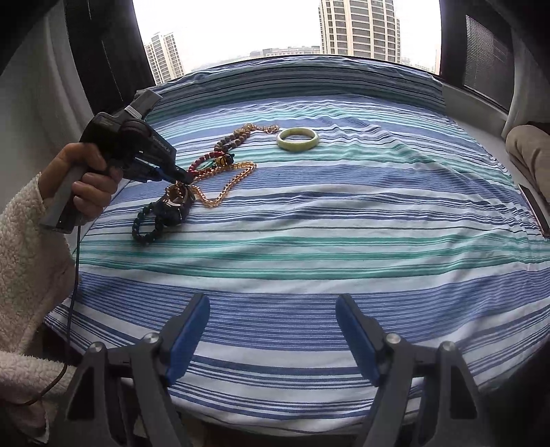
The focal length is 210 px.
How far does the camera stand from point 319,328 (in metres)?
0.162

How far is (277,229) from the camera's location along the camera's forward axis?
233 millimetres

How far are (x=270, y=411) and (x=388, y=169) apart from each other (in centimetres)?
33.8

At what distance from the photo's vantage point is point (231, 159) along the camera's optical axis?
1.057ft

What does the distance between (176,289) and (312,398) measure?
167 mm

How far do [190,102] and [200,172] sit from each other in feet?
1.570

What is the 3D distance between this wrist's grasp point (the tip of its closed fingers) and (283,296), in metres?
0.058

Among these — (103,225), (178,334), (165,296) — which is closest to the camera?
(178,334)

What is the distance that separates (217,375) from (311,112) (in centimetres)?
53.2

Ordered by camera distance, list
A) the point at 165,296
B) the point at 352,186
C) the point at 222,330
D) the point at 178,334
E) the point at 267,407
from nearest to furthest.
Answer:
the point at 178,334 < the point at 267,407 < the point at 222,330 < the point at 165,296 < the point at 352,186

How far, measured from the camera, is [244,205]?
264mm

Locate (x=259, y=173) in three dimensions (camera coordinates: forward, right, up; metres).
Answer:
(0.304, -0.018, 0.096)

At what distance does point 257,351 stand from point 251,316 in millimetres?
32

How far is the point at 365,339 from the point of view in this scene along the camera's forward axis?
0.247 ft

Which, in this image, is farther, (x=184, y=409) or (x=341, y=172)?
(x=341, y=172)

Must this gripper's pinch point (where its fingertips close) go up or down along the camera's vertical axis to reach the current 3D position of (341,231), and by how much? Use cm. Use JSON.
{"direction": "up", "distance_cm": 4.4}

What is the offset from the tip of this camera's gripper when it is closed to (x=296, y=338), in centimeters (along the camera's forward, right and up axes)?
(3.0, 1.9, -4.6)

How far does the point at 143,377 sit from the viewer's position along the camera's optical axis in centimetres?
5.2

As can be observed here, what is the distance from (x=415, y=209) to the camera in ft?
0.733

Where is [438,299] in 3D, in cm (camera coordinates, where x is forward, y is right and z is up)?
(15.2, 16.2, -6.0)

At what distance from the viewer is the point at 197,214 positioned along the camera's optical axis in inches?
10.49

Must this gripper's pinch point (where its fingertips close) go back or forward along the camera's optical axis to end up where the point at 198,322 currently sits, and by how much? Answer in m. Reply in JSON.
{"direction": "back", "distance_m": 0.032}

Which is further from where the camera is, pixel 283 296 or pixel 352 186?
pixel 352 186

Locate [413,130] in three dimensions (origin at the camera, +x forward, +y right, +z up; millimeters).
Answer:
(362, 329, 250)

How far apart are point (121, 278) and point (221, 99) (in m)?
0.628

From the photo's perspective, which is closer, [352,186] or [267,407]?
[267,407]

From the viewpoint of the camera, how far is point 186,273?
212 mm
